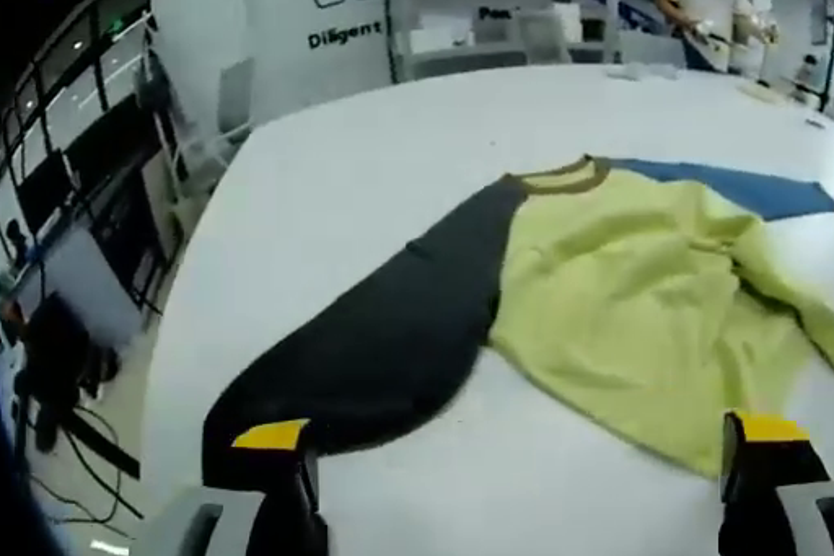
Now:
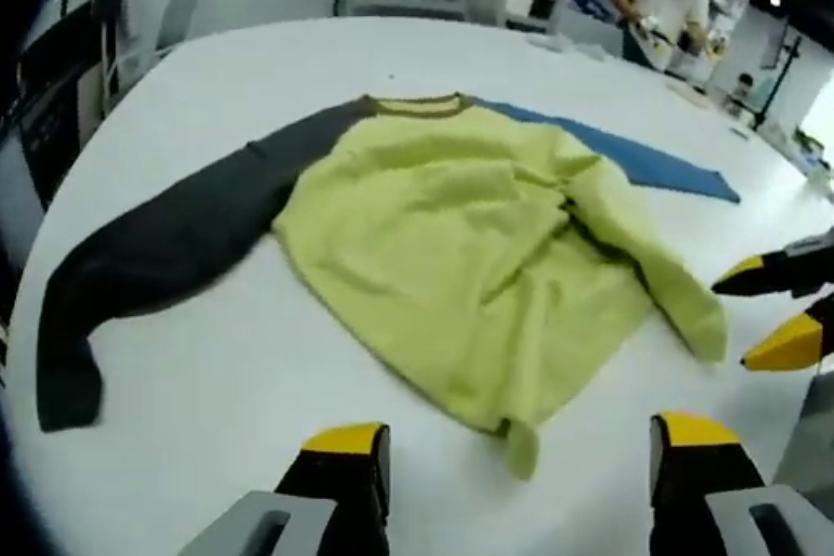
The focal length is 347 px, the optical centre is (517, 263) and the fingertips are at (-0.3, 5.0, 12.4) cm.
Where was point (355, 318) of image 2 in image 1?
[605, 414]
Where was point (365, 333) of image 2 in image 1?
[617, 425]
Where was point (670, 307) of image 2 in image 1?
[824, 342]
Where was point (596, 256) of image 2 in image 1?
[761, 308]
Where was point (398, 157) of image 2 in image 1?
[576, 244]
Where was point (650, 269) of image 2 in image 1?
[808, 314]
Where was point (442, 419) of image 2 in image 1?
[692, 479]
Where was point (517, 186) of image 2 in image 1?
[694, 259]
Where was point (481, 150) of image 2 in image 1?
[645, 224]
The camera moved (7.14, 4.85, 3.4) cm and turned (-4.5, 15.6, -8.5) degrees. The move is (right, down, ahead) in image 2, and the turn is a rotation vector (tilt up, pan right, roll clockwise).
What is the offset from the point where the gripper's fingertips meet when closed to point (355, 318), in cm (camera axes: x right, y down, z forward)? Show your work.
Match in image 1: (605, 414)
Lens distortion: too large to triangulate
Depth by eye: about 16.3 cm
Right of the camera: about -8.3 cm
Down from the camera: about 2.8 cm
From the fingertips = (right, down, depth) - fingertips = (-8.3, 2.8, 16.3) - (-0.3, 5.0, 12.4) = (-8.0, -2.2, 3.9) cm
Is that point where the fingertips would close? no
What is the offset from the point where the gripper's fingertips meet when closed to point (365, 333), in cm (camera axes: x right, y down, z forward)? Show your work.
Match in image 1: (617, 425)
Lens distortion: too large to triangulate
Depth by eye: about 16.0 cm
Right of the camera: about -7.6 cm
Down from the camera: about 3.5 cm
From the fingertips = (right, down, depth) - fingertips = (-7.6, 3.5, 16.0) - (-0.3, 5.0, 12.4) = (-7.3, -1.5, 3.6) cm
Is that point where the fingertips would close? no
